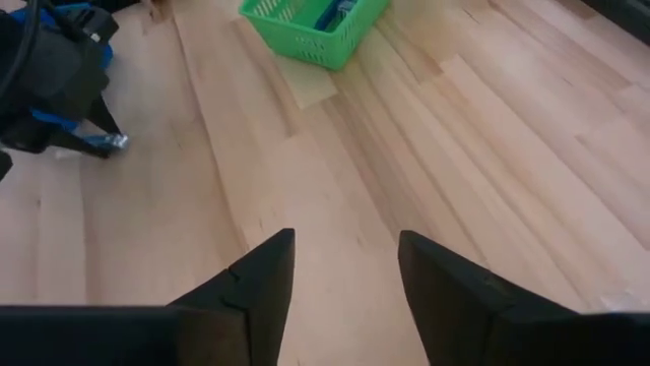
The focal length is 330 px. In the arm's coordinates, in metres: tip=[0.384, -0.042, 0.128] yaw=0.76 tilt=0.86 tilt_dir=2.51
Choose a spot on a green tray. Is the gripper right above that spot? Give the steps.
Green tray: pixel (321, 45)
Going straight down, the gripper lands at: (377, 303)
Error right in the image ≈ -0.032 m
Error up in the image ≈ 0.216 m
Image right, in the arm's axes = (cos(yaw), sin(yaw)) = (cos(0.76), sin(0.76)) = (0.725, 0.689)
Image up, in the arm's axes = (-sin(yaw), cos(yaw)) = (-0.689, 0.725)
Move = error right × image right + error up × image up = -0.032 × (0.725, 0.689) + 0.216 × (-0.689, 0.725) = (-0.172, 0.135) m
New position = tip + move = (0.384, -0.042) + (-0.172, 0.135) = (0.212, 0.093) m
Length of the move = √((-0.172)² + 0.135²) = 0.219 m
Lined up (within 0.02 m)? 0.219 ≥ 0.02, so no
